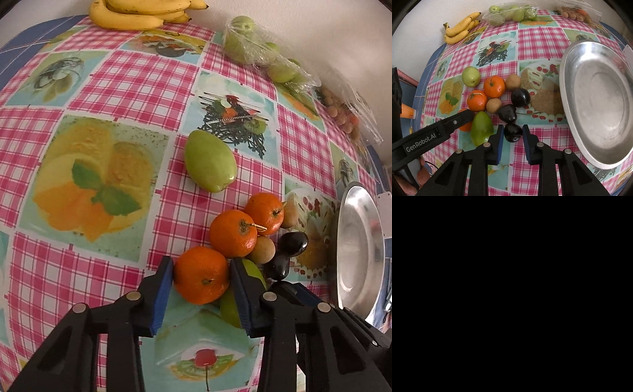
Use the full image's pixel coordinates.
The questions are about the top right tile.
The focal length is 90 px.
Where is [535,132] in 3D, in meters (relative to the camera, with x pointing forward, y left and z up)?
(0.129, -0.034, -0.043)

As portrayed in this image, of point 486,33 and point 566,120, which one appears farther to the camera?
point 486,33

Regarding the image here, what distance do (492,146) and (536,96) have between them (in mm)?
100

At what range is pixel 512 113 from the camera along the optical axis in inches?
5.10

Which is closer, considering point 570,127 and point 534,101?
point 570,127

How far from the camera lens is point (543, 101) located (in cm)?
13.8

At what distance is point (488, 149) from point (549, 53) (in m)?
0.189

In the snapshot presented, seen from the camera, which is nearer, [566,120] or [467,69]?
[566,120]

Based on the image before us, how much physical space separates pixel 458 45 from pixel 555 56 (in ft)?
1.189

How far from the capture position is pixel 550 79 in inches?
5.63

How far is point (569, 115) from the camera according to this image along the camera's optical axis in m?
0.092

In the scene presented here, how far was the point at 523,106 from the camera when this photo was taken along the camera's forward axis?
0.135 metres

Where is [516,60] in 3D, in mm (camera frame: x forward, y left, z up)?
(172, -8, 86)

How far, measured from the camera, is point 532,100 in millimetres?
143

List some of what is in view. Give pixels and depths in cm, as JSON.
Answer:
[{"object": "steel bowl", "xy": [565, 84], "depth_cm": 10.3}, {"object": "long green fruit", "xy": [481, 128], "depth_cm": 12.0}, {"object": "green apple-like fruit", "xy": [471, 76], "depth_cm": 15.5}, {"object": "dark plum", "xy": [513, 132], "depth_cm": 11.5}]

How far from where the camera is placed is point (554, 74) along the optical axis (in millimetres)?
143

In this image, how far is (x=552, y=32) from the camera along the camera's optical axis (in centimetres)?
16.8

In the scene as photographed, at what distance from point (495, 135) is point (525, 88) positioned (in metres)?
0.093
